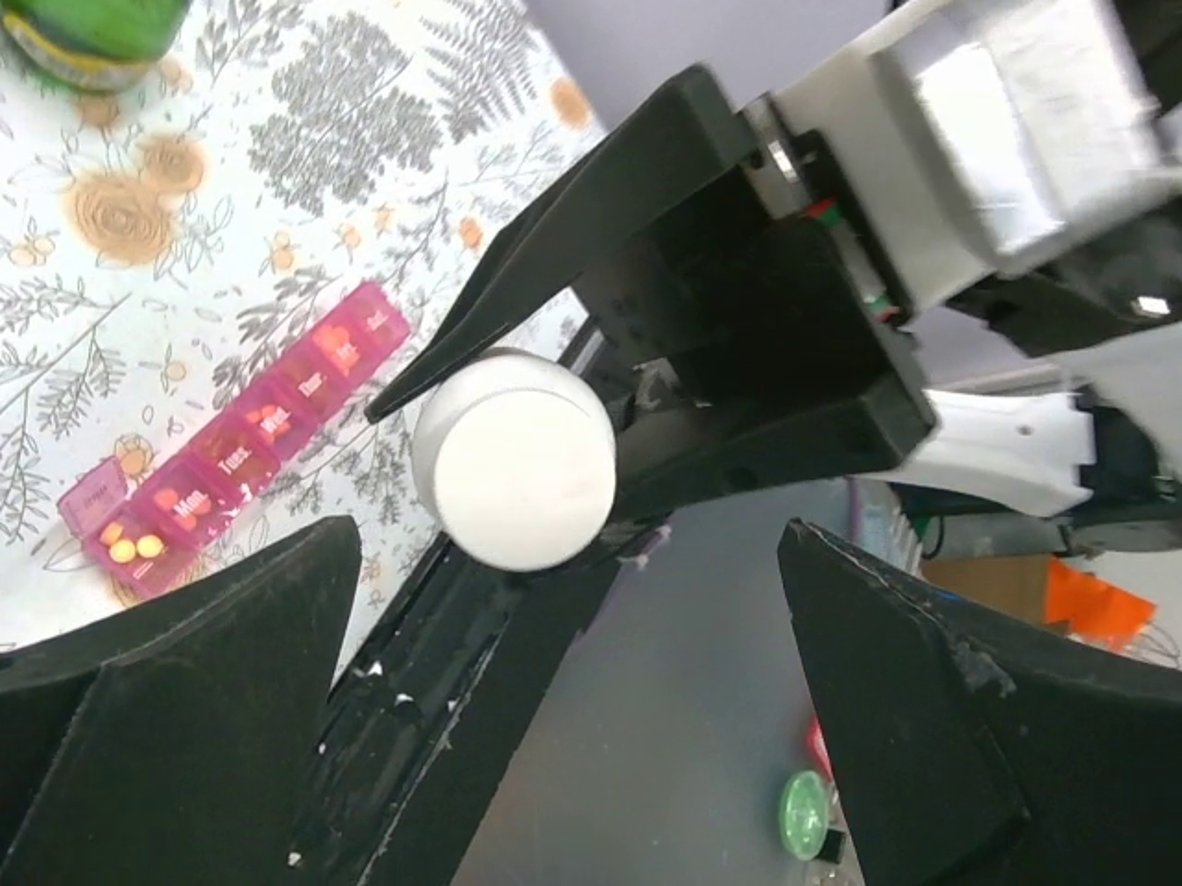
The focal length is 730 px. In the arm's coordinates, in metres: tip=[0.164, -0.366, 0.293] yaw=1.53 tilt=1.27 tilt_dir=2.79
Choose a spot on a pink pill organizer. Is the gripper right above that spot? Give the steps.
Pink pill organizer: at (144, 534)
Spot straight below the gripper: (544, 540)
Offset right in the image ≈ -0.014 m
Offset up in the image ≈ 0.025 m
Image right, in the arm's axes = (cos(yaw), sin(yaw)) = (cos(1.53), sin(1.53)) = (0.041, 0.999)
Image up, in the arm's axes = (-sin(yaw), cos(yaw)) = (-0.999, 0.041)
Move = offset right × image right + offset up × image up = -0.014 × (0.041, 0.999) + 0.025 × (-0.999, 0.041) = (-0.026, -0.013) m
New position = tip + move = (0.164, -0.366) + (-0.026, -0.013) = (0.138, -0.379) m
Length of the move = √((-0.026)² + (-0.013)²) = 0.029 m
Lined up (within 0.02 m)? 0.029 ≥ 0.02, so no
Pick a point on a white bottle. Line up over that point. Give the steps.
White bottle: at (514, 442)
Spot straight below the gripper: (544, 540)
Offset right in the image ≈ -0.011 m
Offset up in the image ≈ 0.019 m
Image right, in the arm's axes = (cos(yaw), sin(yaw)) = (cos(1.53), sin(1.53)) = (0.041, 0.999)
Image up, in the arm's axes = (-sin(yaw), cos(yaw)) = (-0.999, 0.041)
Move = offset right × image right + offset up × image up = -0.011 × (0.041, 0.999) + 0.019 × (-0.999, 0.041) = (-0.019, -0.010) m
New position = tip + move = (0.164, -0.366) + (-0.019, -0.010) = (0.145, -0.376) m
Length of the move = √((-0.019)² + (-0.010)²) = 0.021 m
Lined up before the move (within 0.02 m)? 0.021 ≥ 0.02, so no
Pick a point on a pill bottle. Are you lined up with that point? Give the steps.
Pill bottle: at (93, 45)
Spot straight below the gripper: (544, 540)
Offset right in the image ≈ -0.076 m
Offset up in the image ≈ 0.223 m
Image right, in the arm's axes = (cos(yaw), sin(yaw)) = (cos(1.53), sin(1.53)) = (0.041, 0.999)
Image up, in the arm's axes = (-sin(yaw), cos(yaw)) = (-0.999, 0.041)
Move = offset right × image right + offset up × image up = -0.076 × (0.041, 0.999) + 0.223 × (-0.999, 0.041) = (-0.226, -0.067) m
New position = tip + move = (0.164, -0.366) + (-0.226, -0.067) = (-0.062, -0.433) m
Length of the move = √((-0.226)² + (-0.067)²) = 0.236 m
Lined up (within 0.02 m)? 0.236 ≥ 0.02, so no
